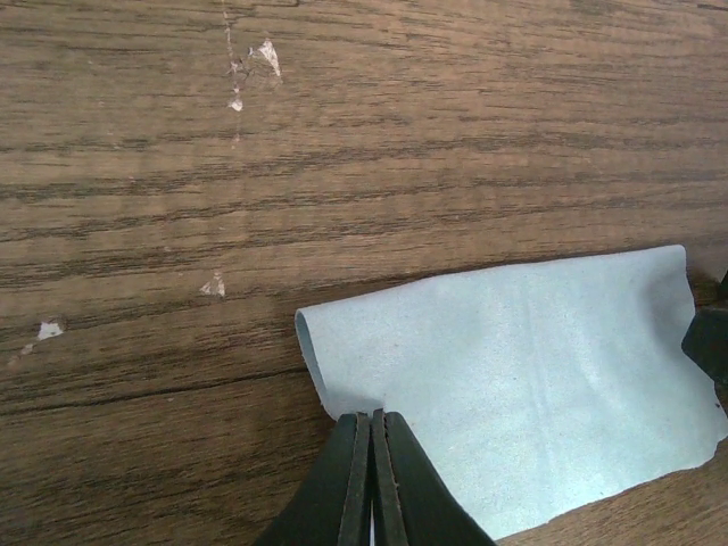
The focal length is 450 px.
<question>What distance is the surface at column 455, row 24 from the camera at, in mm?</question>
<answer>Approx. 143 mm</answer>
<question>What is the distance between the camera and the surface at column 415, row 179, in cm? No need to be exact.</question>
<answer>Approx. 13 cm</answer>
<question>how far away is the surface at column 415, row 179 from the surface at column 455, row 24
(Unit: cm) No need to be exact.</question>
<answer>Approx. 6 cm</answer>
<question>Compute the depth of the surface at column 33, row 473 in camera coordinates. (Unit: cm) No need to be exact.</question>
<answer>Approx. 9 cm</answer>
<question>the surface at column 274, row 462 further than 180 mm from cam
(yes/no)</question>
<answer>No</answer>
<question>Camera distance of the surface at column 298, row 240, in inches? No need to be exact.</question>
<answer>Approx. 4 in</answer>
